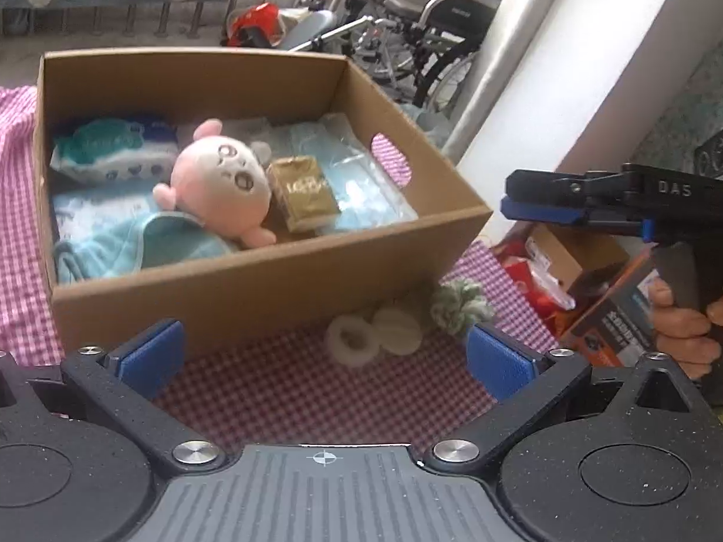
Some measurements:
Operator: Facing the lens head-on, would the light blue towel at (138, 246) be off to your right or left?
(a) right (b) left
Robot: (a) right
Operator: Approaching the wet-wipe pack at (114, 152) to sweep it apart from the pink plush toy at (223, 182): come at it from the right or left, in camera terms?
(a) left (b) right
Robot: (b) right
Operator: Is the light blue towel at (138, 246) closer to the image's left edge than to its right edge?
(a) no (b) yes
Robot: (b) yes
Operator: If I want a cropped picture showing the pink plush toy at (223, 182) without the wet-wipe pack at (114, 152), should I cut from the left or right side?
(a) left (b) right
Robot: (a) left
